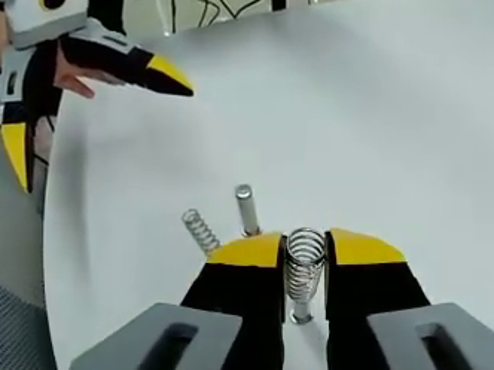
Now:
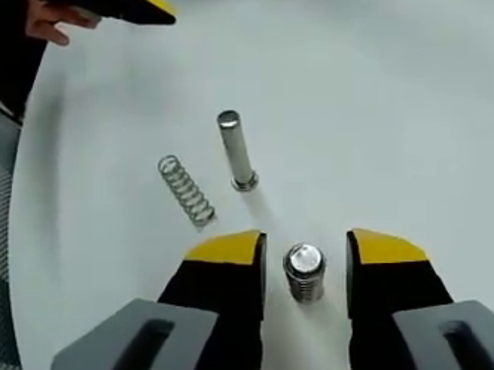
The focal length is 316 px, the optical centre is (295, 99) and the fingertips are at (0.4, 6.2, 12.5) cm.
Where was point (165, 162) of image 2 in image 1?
[188, 214]
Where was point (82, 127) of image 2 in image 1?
[106, 174]
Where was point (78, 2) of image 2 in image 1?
[103, 67]
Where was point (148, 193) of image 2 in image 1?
[172, 237]
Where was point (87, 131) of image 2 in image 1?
[110, 178]
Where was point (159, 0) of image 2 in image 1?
[180, 76]
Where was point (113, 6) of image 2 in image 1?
[137, 75]
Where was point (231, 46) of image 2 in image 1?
[239, 109]
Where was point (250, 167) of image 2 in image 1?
[257, 224]
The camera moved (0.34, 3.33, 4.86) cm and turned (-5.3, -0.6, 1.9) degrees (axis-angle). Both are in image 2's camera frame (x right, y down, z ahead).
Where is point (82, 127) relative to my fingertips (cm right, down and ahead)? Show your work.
Same point in image 1: (106, 174)
Lens distortion: too large to triangulate
Depth ≈ 23.5 cm
Right of the camera ≈ -19.0 cm
Down from the camera ≈ 2.4 cm
Offset = (right, down, depth) - fingertips = (-19.0, 2.4, 23.5) - (0.4, 6.2, 12.5) = (-19.4, -3.8, 11.0) cm
Would closing now pinch that exact spot? no
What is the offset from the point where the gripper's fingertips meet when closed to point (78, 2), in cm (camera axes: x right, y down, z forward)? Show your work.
Same point in image 1: (103, 67)
Lens distortion: too large to triangulate
Depth ≈ 19.8 cm
Right of the camera ≈ -17.2 cm
Down from the camera ≈ -7.7 cm
Offset = (right, down, depth) - fingertips = (-17.2, -7.7, 19.8) - (0.4, 6.2, 12.5) = (-17.6, -13.9, 7.3) cm
Would closing now pinch that exact spot? no
